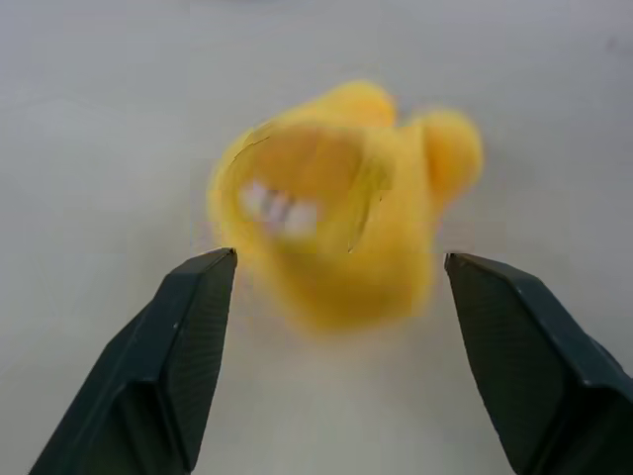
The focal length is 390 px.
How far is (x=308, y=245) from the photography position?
144 mm

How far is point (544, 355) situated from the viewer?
6.4 cm

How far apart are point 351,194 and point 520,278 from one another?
8.0 centimetres

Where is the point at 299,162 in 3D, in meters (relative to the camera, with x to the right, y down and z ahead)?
(-0.007, -0.030, 0.152)

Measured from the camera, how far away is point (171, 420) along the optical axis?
62mm

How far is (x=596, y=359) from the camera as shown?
6.0 cm

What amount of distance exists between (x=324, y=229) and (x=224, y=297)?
58mm

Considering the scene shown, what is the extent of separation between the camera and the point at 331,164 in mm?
151

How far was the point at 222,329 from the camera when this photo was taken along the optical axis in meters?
0.092

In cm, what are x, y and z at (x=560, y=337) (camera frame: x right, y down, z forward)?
(4.0, 1.6, 6.3)

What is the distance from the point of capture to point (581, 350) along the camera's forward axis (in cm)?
6.1

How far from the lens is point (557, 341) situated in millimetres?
62

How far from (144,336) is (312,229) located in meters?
0.088

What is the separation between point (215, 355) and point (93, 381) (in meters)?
0.029

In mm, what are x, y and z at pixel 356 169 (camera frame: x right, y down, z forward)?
(15, -27, 150)

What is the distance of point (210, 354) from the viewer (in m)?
0.081
